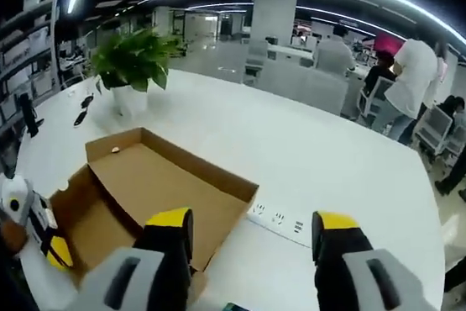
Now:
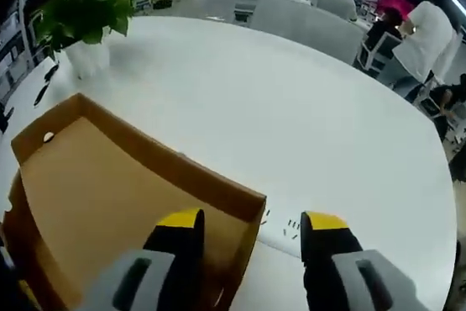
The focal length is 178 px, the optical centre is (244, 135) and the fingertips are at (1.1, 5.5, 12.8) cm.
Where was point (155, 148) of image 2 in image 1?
[200, 161]
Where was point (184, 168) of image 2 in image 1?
[217, 172]
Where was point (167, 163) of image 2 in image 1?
[206, 169]
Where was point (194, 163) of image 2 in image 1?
[220, 170]
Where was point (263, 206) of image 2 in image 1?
[256, 191]
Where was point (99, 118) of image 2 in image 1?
[156, 145]
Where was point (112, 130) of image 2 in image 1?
[167, 153]
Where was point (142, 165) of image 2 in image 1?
[186, 171]
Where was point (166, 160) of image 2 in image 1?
[206, 168]
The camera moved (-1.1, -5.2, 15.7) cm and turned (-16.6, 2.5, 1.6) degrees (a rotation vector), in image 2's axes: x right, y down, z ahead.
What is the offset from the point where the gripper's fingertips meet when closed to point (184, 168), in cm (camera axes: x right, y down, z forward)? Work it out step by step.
In image 1: (217, 172)
Lens distortion: small
Corrected for the turn = (217, 172) rotated by (16.6, -2.5, -1.6) degrees = (210, 121)
Disparity in y = 121 - 168 = -47 px
Pixels from centre = 121 - 135 = -14 px
Depth = (focal length * move down - pixels from centre * move ahead) / disparity = (178 * (-5.2) - (-14) * 15.7) / (-47) = (-925.6 - (-219.8)) / (-47) = -705.8 / (-47) = 15.0 cm
Right of the camera: about -5.4 cm
Down from the camera: about 3.0 cm
From the fingertips = (right, down, depth) - fingertips = (-5.4, 3.0, 15.0) - (1.1, 5.5, 12.8) = (-6.5, -2.5, 2.2) cm
Would the fingertips close on that exact spot? no
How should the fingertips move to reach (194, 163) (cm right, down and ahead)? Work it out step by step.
In image 1: (220, 170)
Lens distortion: small
Corrected for the turn = (220, 170) rotated by (16.6, -2.5, -1.6) degrees = (213, 119)
Disparity in y = 119 - 163 = -44 px
Pixels from centre = 119 - 135 = -16 px
Depth = (focal length * move down - pixels from centre * move ahead) / disparity = (178 * (-5.2) - (-16) * 15.7) / (-44) = (-925.6 - (-251.2)) / (-44) = -674.4 / (-44) = 15.3 cm
Right of the camera: about -4.5 cm
Down from the camera: about 2.5 cm
From the fingertips = (right, down, depth) - fingertips = (-4.5, 2.5, 15.3) - (1.1, 5.5, 12.8) = (-5.6, -3.0, 2.5) cm
Would the fingertips close on that exact spot? no
